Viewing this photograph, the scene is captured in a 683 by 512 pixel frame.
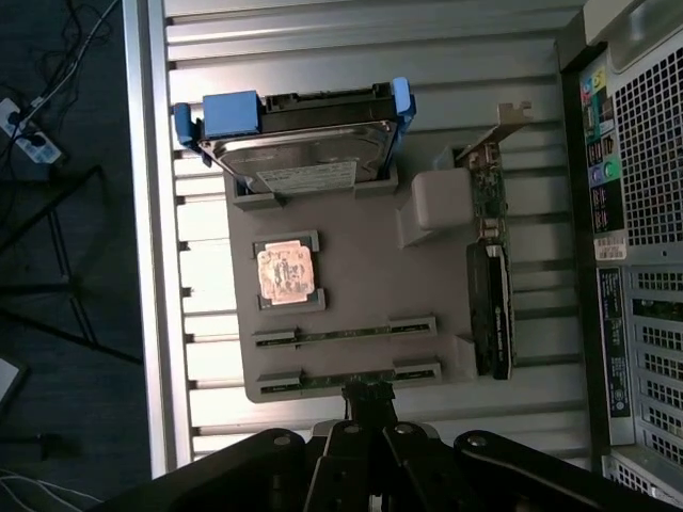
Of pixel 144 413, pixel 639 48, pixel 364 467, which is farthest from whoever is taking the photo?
pixel 144 413

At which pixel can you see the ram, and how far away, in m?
(342, 333), 0.348 m

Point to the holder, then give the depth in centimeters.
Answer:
(352, 267), 35.0 centimeters

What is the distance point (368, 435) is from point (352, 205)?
26.6cm

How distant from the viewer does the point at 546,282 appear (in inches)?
13.91

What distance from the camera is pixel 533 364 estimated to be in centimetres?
35.2

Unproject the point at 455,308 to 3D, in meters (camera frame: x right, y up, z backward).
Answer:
(0.095, -0.039, -0.347)

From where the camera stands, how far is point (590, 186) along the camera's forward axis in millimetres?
332

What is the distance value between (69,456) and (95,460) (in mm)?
80

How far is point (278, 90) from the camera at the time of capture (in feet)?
1.20

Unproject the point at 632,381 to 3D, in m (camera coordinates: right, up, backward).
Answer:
(0.233, -0.096, -0.331)

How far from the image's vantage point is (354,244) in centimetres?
35.1

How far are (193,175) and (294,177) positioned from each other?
0.13 meters

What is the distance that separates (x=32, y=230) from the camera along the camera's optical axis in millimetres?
1222

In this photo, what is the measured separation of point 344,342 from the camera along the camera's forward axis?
349 mm

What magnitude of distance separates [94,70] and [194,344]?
125.4 cm

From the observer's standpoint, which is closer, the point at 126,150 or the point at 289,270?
the point at 289,270

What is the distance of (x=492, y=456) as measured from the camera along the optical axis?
91mm

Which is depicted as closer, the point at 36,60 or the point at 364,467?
the point at 364,467
